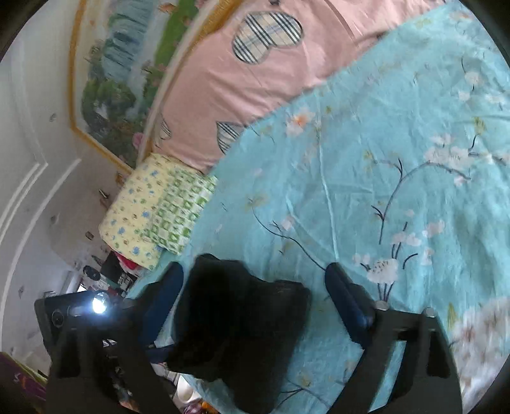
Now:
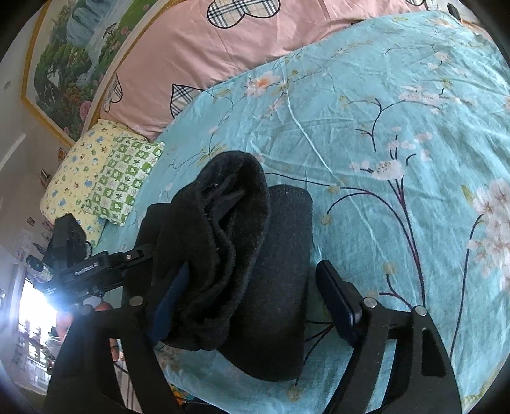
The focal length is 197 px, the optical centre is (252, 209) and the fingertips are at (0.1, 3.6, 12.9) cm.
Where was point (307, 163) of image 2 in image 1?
[322, 241]
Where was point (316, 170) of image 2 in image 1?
[326, 253]
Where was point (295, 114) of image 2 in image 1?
[324, 170]
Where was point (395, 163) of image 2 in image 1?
[392, 263]
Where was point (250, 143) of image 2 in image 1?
[286, 198]
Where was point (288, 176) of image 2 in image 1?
[306, 251]
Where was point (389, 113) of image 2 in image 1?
[409, 185]
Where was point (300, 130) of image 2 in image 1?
[325, 194]
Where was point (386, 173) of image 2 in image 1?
[379, 275]
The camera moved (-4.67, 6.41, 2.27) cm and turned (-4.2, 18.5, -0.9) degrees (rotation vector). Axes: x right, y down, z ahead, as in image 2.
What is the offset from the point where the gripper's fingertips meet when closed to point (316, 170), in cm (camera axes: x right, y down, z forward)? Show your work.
Same point in image 1: (326, 253)
Lens distortion: too large to triangulate
Depth by eye ≈ 16.8 cm
Right of the camera ≈ 5.7 cm
Down from the camera ≈ -3.5 cm
From the fingertips = (right, down, depth) - fingertips = (5.7, -3.5, 16.8) - (0.1, 3.6, 12.9) = (5.6, -7.1, 3.9) cm
Would the fingertips close on that exact spot? no
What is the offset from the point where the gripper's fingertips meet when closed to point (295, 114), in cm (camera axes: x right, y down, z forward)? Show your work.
Same point in image 1: (324, 170)
Lens distortion: too large to triangulate
Depth by eye ≈ 25.6 cm
Right of the camera ≈ 6.1 cm
Down from the camera ≈ -13.8 cm
From the fingertips = (right, down, depth) - fingertips = (6.1, -13.8, 25.6) - (0.1, 3.6, 12.9) = (6.0, -17.4, 12.7) cm
Would the fingertips close on that exact spot? no
